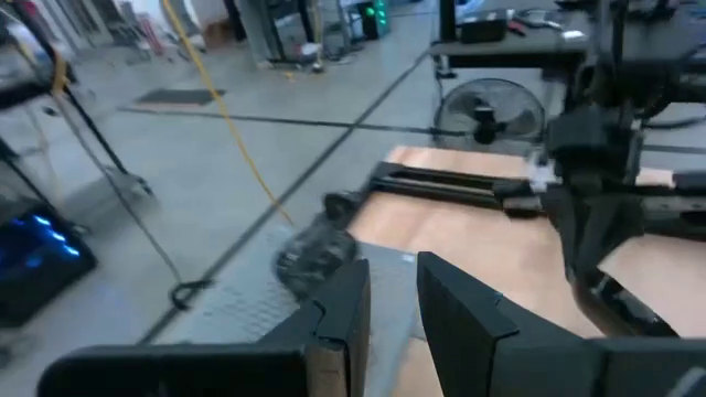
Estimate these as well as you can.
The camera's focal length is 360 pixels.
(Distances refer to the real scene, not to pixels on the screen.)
Query: Determine the distance from the spot at pixel (x=365, y=199) to the spot at pixel (x=389, y=38). Round it.
Result: 4.5 m.
Query: Is the spot at pixel (x=377, y=51) at less than 10 m from the camera? Write 1 for yes and 0 for no.
Result: 1
Query: What distance separates the spot at pixel (x=389, y=38) from the camera? Round it.
Result: 4.7 m.
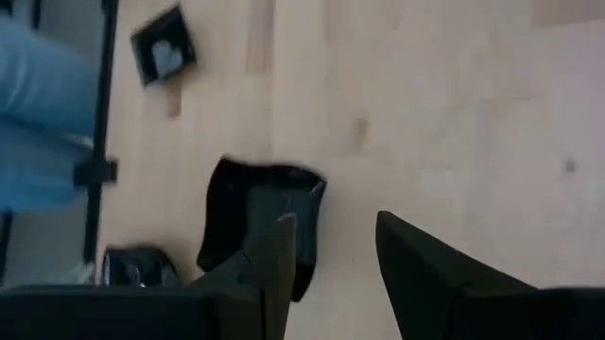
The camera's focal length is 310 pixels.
Query: Determine the distance from the spot at pixel (x=574, y=276) to the spot at pixel (x=100, y=220). Round it.
Result: 0.4 m.
Query: Is the spot at pixel (x=100, y=220) at less than 0.6 m from the camera? Write 1 for yes and 0 for no.
Result: 1
Query: What distance separates the spot at pixel (x=574, y=276) from the camera? Round it.
Result: 0.2 m.
